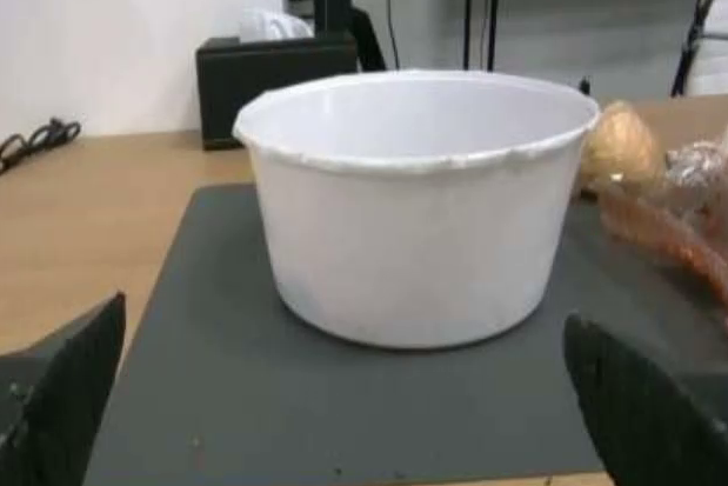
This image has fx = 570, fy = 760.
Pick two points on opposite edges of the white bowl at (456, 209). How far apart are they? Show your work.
Real size ≈ 17.6 cm
Edges: (261, 209), (565, 209)
Size in pixels = 565 - 261 = 304 px
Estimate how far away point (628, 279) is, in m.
0.393
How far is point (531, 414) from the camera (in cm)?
28.9
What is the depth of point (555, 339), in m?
0.340
